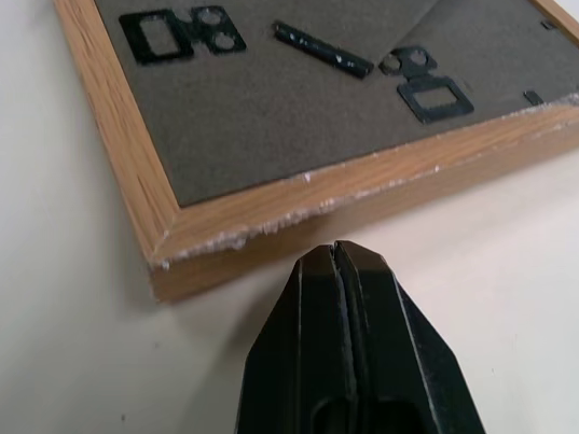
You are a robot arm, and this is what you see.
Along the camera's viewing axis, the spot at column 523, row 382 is 10.1 cm out.
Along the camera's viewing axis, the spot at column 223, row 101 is 10.0 cm out.
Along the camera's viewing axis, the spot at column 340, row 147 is 10.0 cm out.
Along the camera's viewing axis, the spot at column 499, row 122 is 12.0 cm out.
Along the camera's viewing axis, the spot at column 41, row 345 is 9.0 cm out.
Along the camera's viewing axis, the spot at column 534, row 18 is 15.4 cm out.
